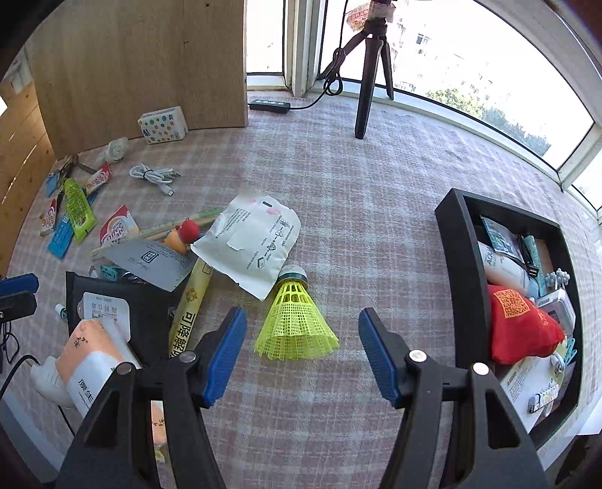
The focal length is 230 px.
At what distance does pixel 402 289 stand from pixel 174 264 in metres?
0.214

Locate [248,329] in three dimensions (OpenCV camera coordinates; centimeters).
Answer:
(-4.6, 6.8, 18.9)

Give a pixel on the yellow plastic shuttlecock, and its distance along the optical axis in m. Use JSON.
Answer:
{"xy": [295, 324], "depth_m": 0.151}

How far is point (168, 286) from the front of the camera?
15.7 cm

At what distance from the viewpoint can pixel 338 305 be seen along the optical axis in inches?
7.97

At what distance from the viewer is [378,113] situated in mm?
347

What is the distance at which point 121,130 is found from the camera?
0.283 m

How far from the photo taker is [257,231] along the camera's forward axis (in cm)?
19.6

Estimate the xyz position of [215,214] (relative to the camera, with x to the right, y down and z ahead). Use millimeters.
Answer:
(-90, -38, 226)

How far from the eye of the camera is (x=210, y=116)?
286 millimetres

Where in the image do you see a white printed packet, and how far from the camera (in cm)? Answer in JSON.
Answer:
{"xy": [252, 241], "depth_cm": 19.0}

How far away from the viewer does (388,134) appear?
1.044ft

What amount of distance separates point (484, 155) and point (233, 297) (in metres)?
0.514

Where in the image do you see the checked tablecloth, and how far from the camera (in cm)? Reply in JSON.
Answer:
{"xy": [376, 188], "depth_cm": 26.3}

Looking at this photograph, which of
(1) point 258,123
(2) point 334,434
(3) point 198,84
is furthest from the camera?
(1) point 258,123

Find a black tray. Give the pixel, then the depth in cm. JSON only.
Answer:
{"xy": [465, 263], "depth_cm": 19.3}

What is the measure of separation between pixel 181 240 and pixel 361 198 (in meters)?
0.198

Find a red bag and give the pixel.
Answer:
[523,324]

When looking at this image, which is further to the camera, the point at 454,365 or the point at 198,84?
the point at 198,84

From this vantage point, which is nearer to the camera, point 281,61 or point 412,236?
point 412,236

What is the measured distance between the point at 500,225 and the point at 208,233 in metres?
0.356

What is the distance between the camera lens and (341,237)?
0.761 feet
